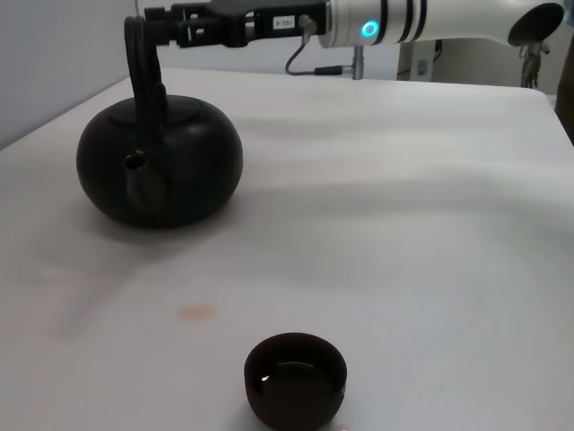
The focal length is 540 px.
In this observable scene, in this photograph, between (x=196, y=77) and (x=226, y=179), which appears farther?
(x=196, y=77)

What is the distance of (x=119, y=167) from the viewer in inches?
15.84

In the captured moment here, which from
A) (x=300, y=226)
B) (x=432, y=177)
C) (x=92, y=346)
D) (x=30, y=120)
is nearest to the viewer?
(x=92, y=346)

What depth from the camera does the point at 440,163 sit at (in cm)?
55.1

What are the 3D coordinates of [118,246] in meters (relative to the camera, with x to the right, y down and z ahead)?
(-0.126, 0.022, 0.427)

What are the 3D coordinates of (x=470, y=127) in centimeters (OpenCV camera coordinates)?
(21.8, -10.4, 63.3)

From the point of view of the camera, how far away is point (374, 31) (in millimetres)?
411

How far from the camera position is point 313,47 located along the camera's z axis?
838 mm

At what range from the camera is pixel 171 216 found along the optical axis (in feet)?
1.422

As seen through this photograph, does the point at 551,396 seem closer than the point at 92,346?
Yes

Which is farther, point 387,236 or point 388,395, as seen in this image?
point 387,236

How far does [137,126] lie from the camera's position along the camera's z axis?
40.1 cm

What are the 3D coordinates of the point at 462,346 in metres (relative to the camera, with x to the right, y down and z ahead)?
(0.108, 0.076, 0.327)

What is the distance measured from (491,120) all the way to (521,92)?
0.129 meters

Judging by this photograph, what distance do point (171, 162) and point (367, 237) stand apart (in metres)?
0.162

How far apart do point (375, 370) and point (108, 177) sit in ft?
0.775

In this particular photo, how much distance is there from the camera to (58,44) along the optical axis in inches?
26.60

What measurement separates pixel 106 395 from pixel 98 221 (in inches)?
7.73

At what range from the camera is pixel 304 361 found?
297 millimetres

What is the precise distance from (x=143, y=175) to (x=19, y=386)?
15.4cm

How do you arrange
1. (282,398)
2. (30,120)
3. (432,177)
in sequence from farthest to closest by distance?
1. (30,120)
2. (432,177)
3. (282,398)

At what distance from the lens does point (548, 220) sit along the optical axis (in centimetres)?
45.1

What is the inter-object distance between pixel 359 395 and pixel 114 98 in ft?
1.938
